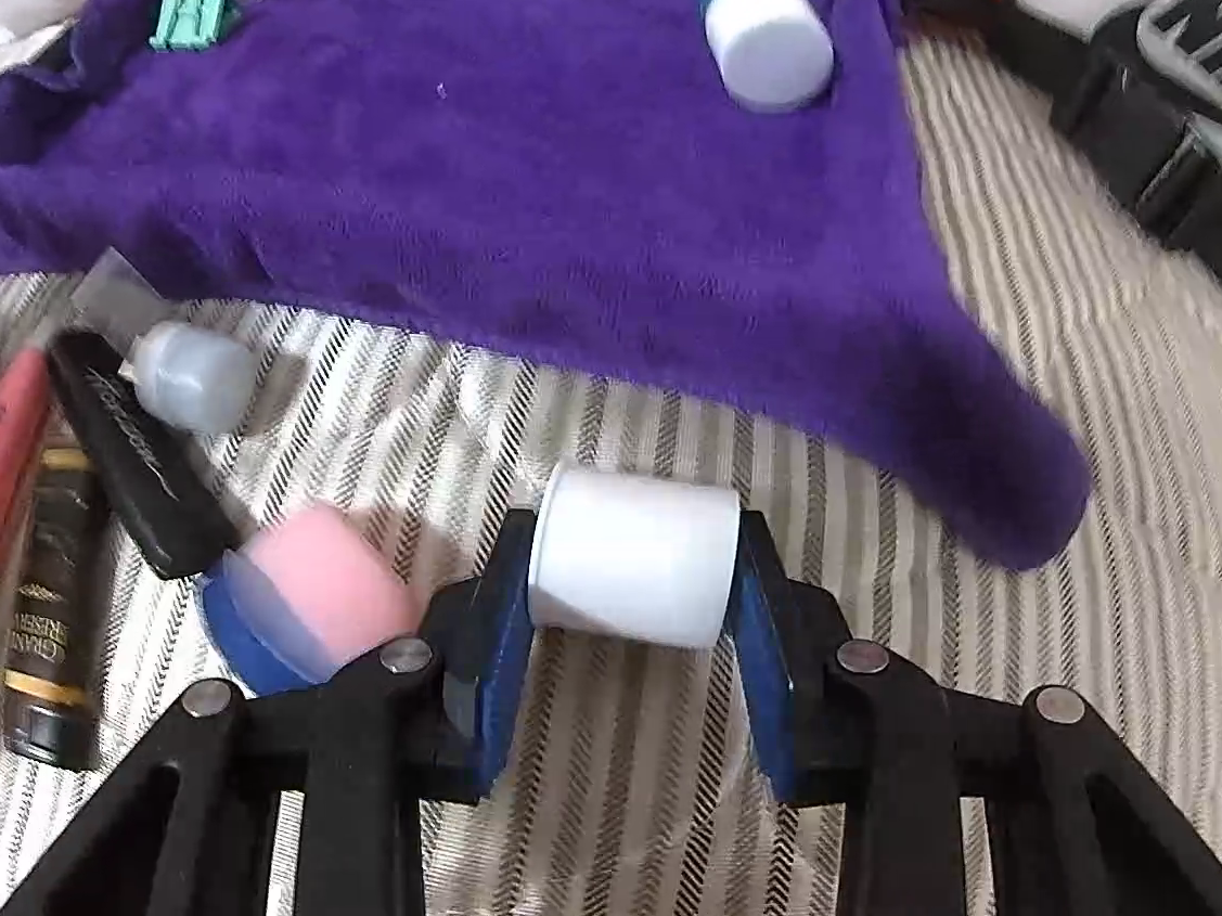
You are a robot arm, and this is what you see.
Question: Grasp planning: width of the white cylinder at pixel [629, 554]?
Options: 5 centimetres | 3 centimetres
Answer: 3 centimetres

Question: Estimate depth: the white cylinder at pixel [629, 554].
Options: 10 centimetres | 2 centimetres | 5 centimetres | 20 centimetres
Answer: 10 centimetres

